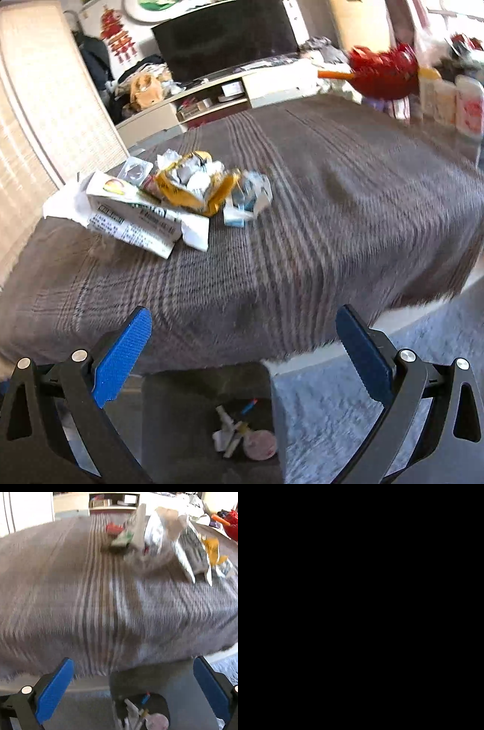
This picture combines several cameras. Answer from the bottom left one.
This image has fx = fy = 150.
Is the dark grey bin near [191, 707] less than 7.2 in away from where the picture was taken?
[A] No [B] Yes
A
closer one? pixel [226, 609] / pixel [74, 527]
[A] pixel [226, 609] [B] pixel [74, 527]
A
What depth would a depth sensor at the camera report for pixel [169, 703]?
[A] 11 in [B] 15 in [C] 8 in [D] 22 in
B
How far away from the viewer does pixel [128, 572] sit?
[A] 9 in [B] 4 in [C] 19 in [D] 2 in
A
